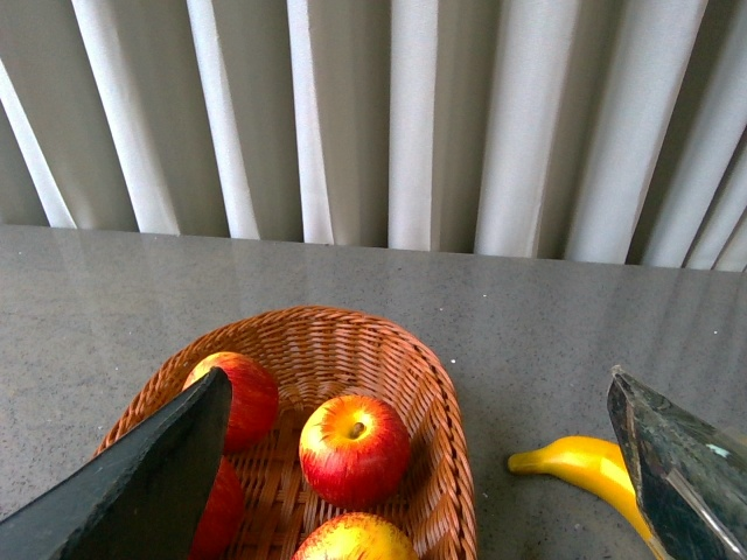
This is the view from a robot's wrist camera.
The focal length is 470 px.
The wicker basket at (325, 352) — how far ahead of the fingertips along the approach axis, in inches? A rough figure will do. 11
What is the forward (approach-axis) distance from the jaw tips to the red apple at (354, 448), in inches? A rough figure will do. 5
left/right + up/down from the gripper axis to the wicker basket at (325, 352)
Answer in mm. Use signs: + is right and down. [-53, 201]
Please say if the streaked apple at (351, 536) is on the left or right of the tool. left
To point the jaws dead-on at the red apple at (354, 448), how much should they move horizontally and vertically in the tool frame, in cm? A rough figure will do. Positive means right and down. [-2, 16]
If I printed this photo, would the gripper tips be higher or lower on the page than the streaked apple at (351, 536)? higher
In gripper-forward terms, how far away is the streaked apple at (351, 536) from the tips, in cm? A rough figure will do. 6
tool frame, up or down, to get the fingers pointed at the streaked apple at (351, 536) down
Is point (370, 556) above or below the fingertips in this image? below
